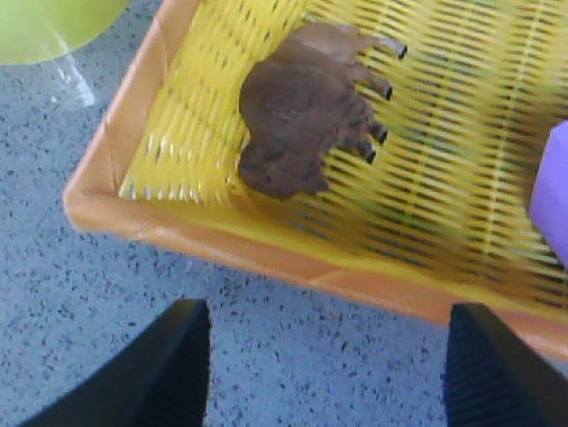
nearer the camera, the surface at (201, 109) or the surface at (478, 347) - The surface at (478, 347).
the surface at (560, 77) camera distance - 29.3 centimetres.
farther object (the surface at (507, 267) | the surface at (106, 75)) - The surface at (106, 75).
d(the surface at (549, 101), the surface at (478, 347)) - 21.9 centimetres.
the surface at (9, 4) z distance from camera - 28.9 centimetres.
